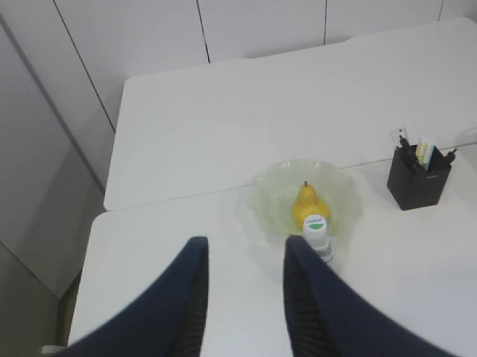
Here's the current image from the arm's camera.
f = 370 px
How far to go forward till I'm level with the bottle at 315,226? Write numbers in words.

Thirty-four centimetres

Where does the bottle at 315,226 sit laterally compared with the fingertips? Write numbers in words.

Ten centimetres right

